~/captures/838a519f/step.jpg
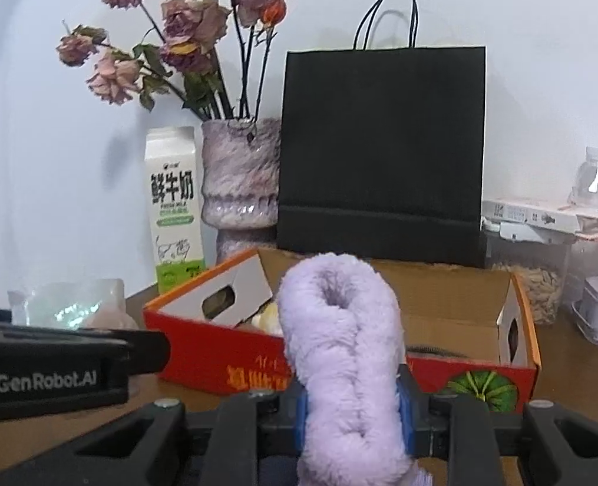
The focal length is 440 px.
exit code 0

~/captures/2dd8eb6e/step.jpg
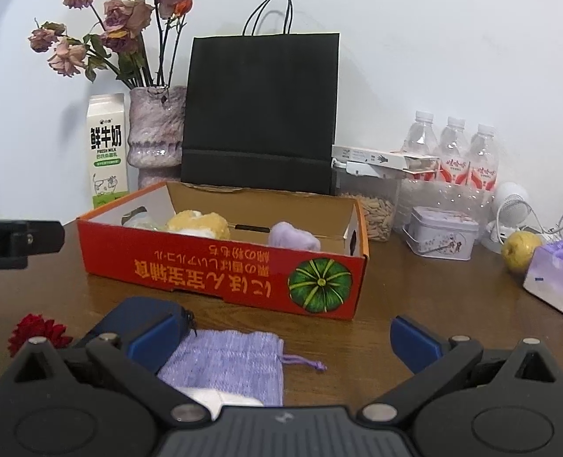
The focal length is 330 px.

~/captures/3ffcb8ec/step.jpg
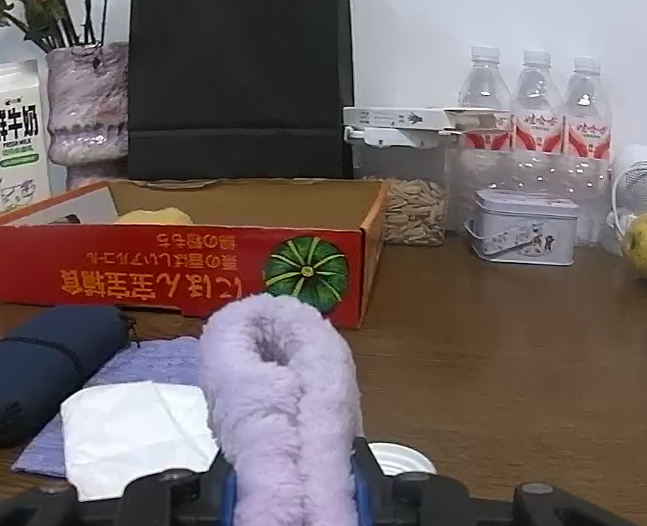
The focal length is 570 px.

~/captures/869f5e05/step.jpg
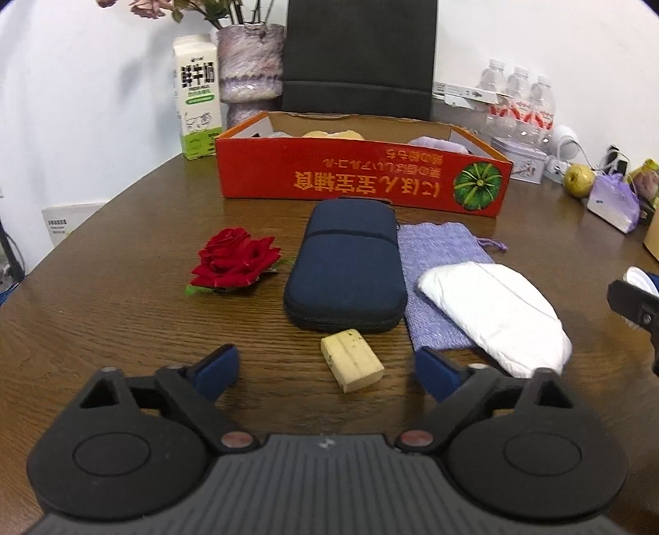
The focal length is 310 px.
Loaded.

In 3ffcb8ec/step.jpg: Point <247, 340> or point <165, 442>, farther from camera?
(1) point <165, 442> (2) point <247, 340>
1
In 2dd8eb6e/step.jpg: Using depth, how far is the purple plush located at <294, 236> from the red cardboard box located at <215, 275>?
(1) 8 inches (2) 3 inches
2
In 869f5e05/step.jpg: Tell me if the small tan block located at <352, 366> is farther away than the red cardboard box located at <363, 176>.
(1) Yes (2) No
2
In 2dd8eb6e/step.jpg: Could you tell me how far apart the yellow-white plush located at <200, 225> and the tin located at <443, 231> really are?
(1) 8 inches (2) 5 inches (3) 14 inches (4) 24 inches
3
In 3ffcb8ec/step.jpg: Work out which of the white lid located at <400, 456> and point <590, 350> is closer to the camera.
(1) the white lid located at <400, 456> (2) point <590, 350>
1
